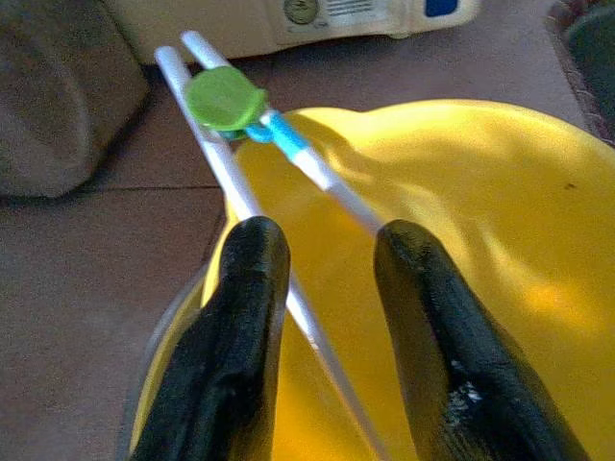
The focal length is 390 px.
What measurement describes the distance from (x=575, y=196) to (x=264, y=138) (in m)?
0.10

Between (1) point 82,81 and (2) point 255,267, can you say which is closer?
(2) point 255,267

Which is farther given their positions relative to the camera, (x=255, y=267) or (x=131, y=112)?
(x=131, y=112)

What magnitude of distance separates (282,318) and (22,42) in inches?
7.35

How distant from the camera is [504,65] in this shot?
23.0 centimetres

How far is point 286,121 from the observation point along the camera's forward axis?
14.7 cm

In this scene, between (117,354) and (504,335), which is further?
(117,354)

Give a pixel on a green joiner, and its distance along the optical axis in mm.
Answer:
(226,99), 130 mm

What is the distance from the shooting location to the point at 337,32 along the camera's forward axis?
230mm

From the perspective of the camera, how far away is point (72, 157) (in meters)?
0.20

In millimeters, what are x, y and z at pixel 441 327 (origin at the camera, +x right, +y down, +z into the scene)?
(21, 16, 63)

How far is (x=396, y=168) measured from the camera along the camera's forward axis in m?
0.15

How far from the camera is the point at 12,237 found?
0.706 feet

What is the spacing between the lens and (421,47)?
0.25 meters

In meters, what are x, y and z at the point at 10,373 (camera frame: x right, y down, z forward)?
(-0.131, 0.063, 0.165)

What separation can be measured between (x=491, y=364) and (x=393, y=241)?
1.48 inches

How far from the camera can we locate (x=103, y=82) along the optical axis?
21.5 centimetres

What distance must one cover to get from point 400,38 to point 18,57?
0.715ft
